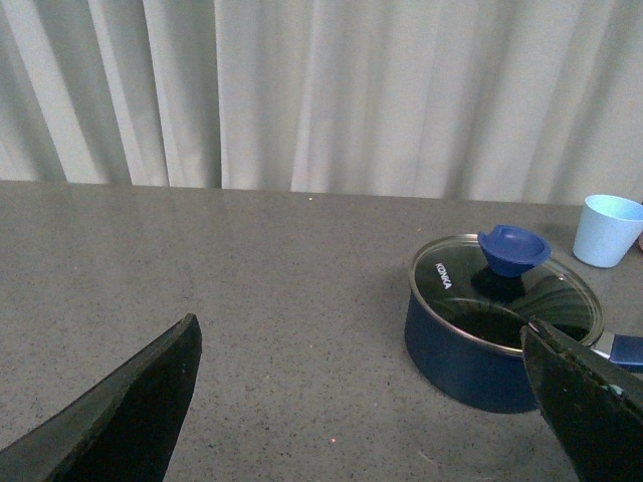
Question: What is the up/down distance the TCP must travel in the tool frame to align with the pot handle at (624, 350), in m? Count down as positive.
Answer: 0.167

Question: what's the forward distance to the lid at (498, 308) from the fingertips along the gripper's axis
[m]
Answer: 0.193

Question: How much farther forward along the approach axis is the pot handle at (624, 350) than the fingertips, in m?
Answer: 0.162

Question: Sideways adjustment for the lid at (498, 308), in m? Count right as positive.
Answer: 0.144

Question: Do we move right or left to line up with the pot handle at (624, 350)?
Answer: right

